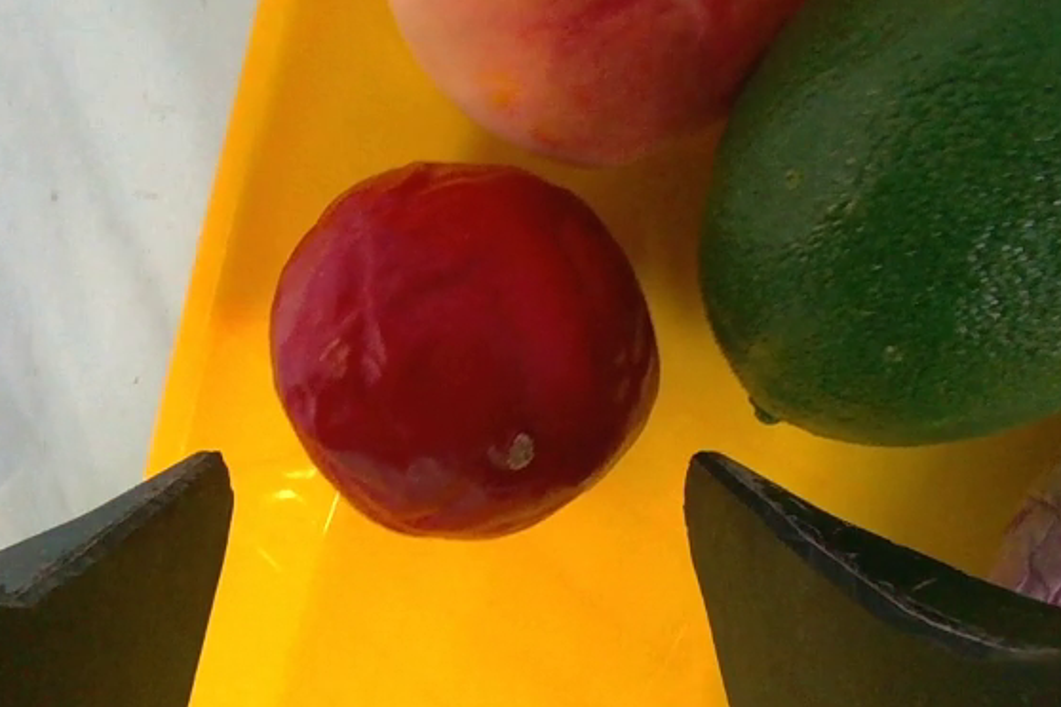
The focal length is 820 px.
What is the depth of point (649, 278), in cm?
17.8
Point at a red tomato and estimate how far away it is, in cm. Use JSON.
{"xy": [464, 348], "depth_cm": 13.0}
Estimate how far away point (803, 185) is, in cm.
11.1
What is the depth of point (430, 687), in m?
0.23
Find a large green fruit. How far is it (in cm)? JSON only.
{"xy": [978, 187], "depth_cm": 9.7}
